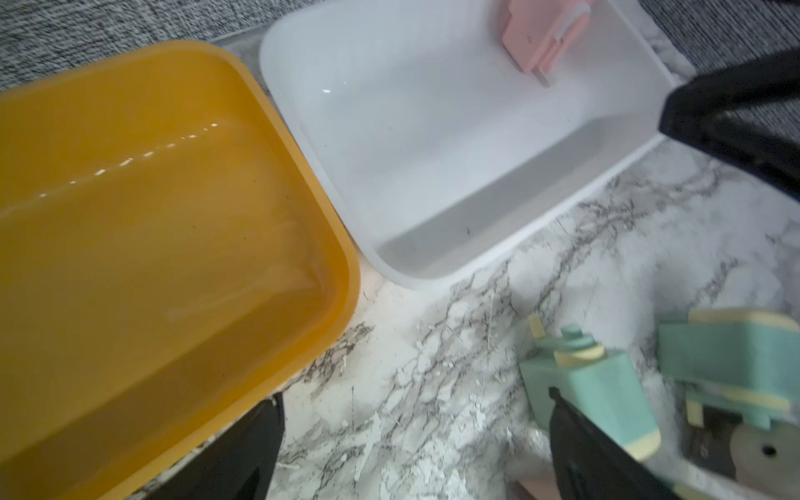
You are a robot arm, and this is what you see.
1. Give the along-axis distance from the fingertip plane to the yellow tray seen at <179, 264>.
14.1 centimeters in the pointing direction.
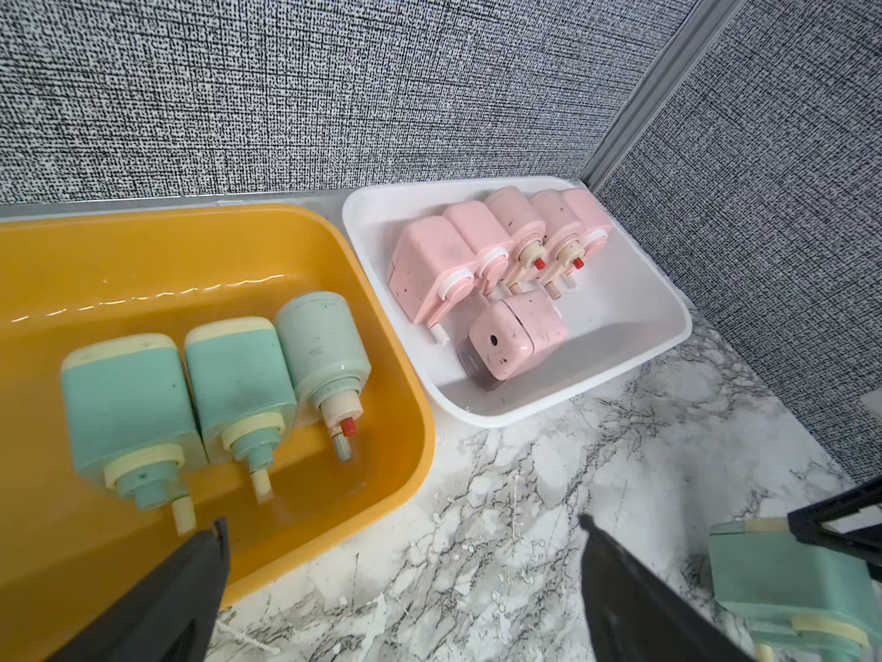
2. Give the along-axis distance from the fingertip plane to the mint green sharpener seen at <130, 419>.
8.6 centimeters in the pointing direction.
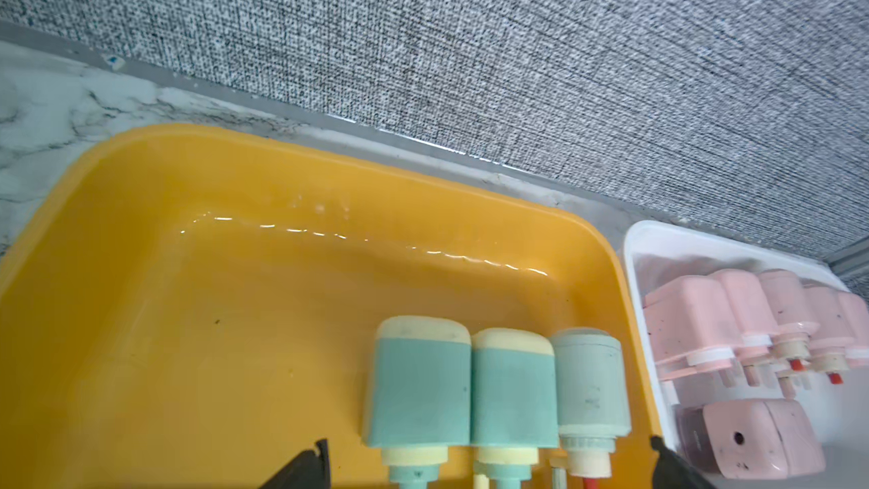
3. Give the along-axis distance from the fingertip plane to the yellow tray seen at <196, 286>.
13.6 centimeters in the pointing direction.
